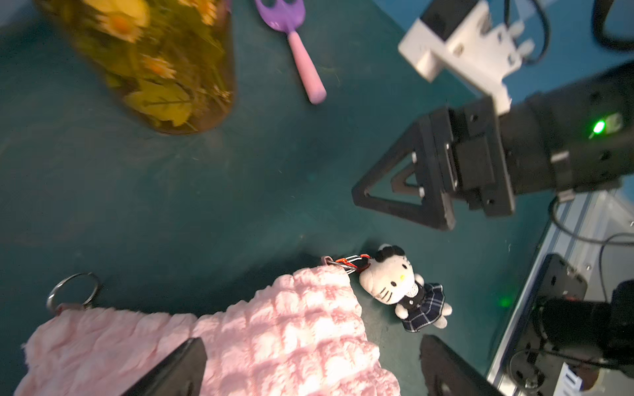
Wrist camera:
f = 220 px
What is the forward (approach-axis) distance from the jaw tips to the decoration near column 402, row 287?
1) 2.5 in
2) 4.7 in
2)
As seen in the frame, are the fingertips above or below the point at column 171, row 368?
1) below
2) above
2)
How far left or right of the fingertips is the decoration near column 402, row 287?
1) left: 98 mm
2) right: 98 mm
2)
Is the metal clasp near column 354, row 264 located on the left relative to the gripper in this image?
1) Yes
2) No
2)
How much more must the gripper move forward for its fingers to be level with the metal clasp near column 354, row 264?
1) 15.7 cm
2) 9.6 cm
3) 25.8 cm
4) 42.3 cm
1)
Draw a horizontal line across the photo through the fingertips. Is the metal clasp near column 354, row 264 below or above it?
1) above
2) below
1)
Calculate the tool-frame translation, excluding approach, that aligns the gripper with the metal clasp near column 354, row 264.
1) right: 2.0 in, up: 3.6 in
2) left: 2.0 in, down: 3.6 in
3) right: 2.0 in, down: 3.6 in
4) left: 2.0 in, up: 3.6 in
3)
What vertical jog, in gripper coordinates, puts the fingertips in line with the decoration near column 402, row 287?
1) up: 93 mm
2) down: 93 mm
2)
